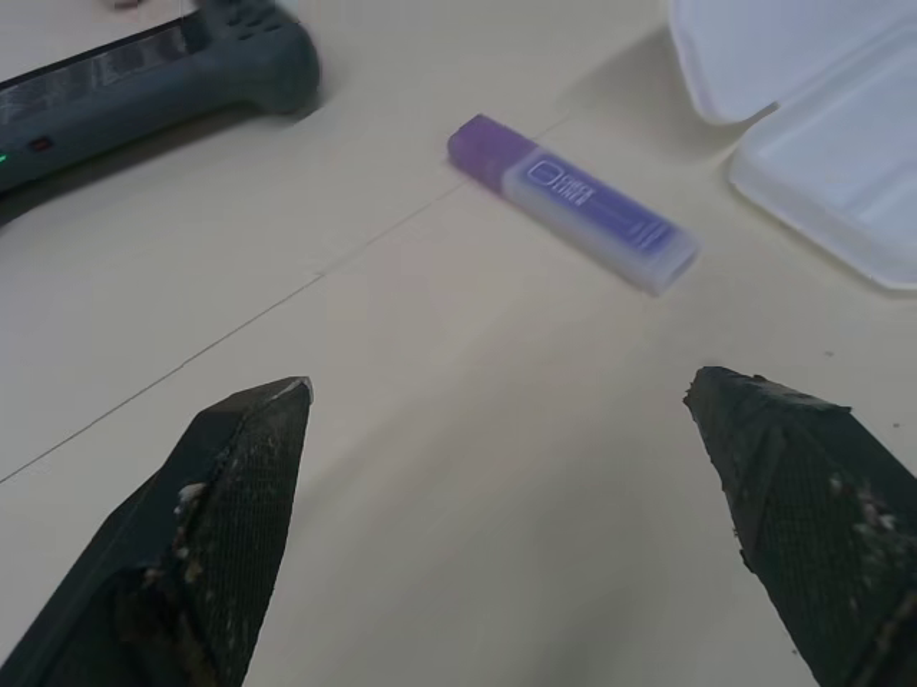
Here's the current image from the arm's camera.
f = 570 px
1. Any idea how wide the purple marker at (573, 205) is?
2.6cm
